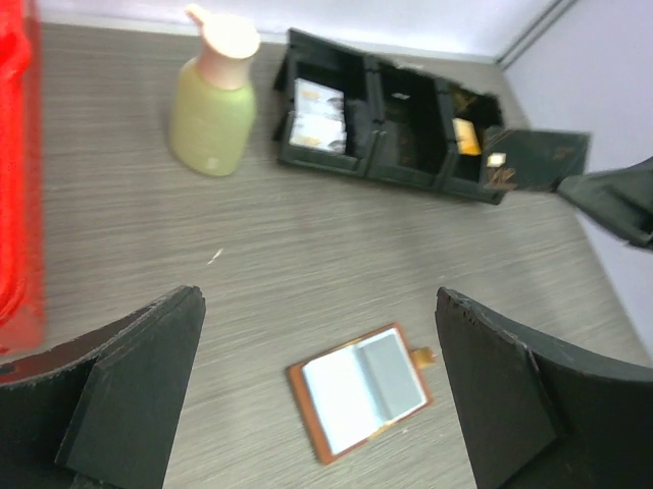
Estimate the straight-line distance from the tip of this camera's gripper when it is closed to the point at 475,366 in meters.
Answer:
0.061

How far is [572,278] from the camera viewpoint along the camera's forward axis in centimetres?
67.2

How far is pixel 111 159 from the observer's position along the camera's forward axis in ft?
1.449

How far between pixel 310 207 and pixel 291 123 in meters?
0.107

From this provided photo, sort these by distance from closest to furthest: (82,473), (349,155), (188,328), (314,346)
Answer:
(82,473), (188,328), (314,346), (349,155)

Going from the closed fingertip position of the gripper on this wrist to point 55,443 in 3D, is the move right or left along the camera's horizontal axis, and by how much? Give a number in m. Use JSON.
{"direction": "left", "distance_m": 0.043}

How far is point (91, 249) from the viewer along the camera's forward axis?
399mm

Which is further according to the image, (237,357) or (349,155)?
(349,155)

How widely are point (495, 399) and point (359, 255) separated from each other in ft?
1.394

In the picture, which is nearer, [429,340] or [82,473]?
[82,473]

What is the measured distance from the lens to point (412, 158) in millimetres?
611

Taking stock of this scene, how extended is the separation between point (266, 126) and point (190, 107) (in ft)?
0.538

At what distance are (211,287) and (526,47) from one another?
2.672ft

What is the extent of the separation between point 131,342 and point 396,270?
464mm

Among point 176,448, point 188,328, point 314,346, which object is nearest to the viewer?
point 188,328

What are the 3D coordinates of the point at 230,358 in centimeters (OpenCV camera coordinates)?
(-10.0, 11.5, 41.2)

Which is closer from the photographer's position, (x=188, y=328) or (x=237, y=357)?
(x=188, y=328)

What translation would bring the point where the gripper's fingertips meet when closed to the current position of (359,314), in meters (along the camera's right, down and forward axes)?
(0.043, 0.064, 0.340)

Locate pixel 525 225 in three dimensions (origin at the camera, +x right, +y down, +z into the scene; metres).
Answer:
(0.336, -0.036, 0.675)

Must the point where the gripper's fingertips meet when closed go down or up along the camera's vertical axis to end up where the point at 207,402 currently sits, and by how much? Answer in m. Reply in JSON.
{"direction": "down", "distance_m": 0.134}

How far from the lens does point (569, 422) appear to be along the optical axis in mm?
69

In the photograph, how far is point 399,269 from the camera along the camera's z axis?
537 millimetres

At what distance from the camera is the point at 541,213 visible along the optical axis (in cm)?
70.6

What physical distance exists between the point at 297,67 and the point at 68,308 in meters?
0.418

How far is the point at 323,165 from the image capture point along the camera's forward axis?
514 mm

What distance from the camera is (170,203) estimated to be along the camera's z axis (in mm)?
450

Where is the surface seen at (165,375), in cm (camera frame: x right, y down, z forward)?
(-4.6, 3.7, 11.3)
